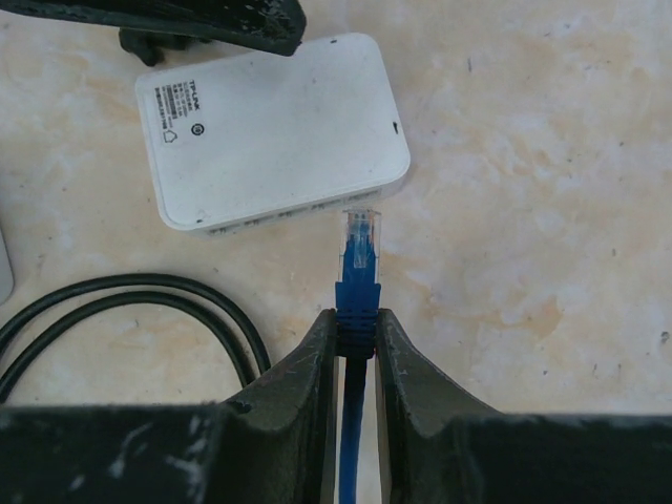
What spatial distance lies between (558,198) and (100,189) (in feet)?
0.683

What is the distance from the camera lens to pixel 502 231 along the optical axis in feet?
0.666

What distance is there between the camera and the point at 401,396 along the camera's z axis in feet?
0.256

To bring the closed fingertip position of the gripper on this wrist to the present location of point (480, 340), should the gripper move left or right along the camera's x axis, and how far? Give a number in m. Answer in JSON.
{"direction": "right", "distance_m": 0.056}

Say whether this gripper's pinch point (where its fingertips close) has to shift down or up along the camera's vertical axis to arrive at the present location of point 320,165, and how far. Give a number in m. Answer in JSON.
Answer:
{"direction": "up", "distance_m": 0.057}

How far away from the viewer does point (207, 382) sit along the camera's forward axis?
19.5cm

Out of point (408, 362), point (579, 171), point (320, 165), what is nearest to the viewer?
point (408, 362)

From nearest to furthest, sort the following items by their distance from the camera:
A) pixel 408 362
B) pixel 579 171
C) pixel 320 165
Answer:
pixel 408 362
pixel 320 165
pixel 579 171

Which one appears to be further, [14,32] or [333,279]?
[14,32]

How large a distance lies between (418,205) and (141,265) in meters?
0.125

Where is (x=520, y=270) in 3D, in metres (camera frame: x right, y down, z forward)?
(0.084, 0.008, 0.200)

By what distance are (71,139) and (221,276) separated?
9.3 cm

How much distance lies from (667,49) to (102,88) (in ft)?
0.908

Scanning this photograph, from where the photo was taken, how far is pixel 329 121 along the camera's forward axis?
0.620 feet

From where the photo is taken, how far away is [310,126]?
18.9cm

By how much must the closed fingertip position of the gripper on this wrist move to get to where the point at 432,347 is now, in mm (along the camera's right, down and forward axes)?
(34, 20, 47)

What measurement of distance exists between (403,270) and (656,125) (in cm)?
14.6

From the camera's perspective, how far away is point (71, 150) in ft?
0.694

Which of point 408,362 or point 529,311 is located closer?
point 408,362

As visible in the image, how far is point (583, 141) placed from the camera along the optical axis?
0.209 meters

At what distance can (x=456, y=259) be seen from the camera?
0.201 metres

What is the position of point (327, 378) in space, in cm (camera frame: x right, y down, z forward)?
(-0.2, 2.5, 9.1)

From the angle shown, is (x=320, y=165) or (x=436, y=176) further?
(x=436, y=176)

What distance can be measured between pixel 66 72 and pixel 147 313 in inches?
4.65

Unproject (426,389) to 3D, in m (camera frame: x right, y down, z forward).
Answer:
(0.017, 0.025, 0.082)

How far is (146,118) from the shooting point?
0.626 ft

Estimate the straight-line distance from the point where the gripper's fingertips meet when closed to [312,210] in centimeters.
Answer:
7.1
